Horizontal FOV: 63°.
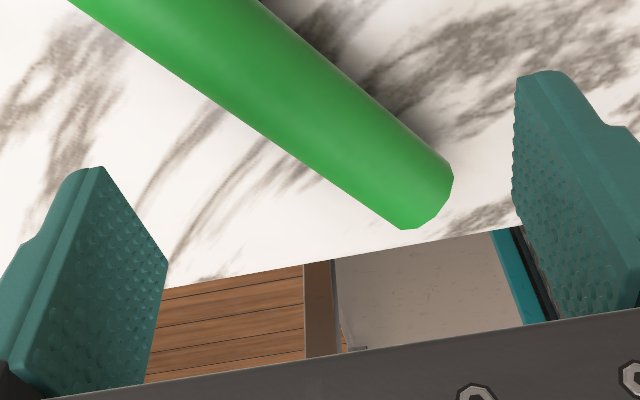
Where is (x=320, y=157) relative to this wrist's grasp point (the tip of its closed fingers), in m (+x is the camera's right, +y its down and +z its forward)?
(0.001, -0.009, 0.035)

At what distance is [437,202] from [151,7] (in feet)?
0.364

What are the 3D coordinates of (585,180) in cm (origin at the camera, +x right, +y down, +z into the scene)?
(4.4, -0.3, 8.8)

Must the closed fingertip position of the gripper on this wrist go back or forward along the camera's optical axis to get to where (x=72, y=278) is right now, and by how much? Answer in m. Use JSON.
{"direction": "back", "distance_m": 0.028}

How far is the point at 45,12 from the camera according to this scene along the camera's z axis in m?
0.163

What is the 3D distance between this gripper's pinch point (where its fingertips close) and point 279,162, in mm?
79

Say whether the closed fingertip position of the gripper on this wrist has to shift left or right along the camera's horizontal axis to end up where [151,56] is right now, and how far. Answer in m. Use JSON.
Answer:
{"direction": "left", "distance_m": 0.046}

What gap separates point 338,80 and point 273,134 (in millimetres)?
26

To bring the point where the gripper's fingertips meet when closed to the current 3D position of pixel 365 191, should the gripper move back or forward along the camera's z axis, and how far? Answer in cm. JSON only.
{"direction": "forward", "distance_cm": 4.6}

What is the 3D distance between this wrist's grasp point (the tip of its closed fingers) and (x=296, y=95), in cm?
3.4

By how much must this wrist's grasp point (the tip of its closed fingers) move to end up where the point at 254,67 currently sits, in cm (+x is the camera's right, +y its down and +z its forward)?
(-1.8, -3.2, 1.4)

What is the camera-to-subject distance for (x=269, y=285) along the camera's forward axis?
151.1 centimetres

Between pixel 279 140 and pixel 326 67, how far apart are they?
26 millimetres

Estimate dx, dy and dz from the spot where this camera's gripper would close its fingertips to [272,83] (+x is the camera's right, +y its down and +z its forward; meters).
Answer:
(-0.013, -0.028, 0.017)

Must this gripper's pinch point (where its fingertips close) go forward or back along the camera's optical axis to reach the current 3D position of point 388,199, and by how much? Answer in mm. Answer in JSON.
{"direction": "forward", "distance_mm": 49}

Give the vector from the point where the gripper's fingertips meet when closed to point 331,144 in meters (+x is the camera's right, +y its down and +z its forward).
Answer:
(0.004, -0.013, 0.032)

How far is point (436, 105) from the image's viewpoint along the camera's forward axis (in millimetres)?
193

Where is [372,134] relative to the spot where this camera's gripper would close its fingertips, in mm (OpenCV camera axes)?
(17, -16, 36)

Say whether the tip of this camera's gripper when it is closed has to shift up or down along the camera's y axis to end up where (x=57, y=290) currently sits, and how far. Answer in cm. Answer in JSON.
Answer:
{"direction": "down", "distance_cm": 2.1}

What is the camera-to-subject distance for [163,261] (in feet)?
0.475
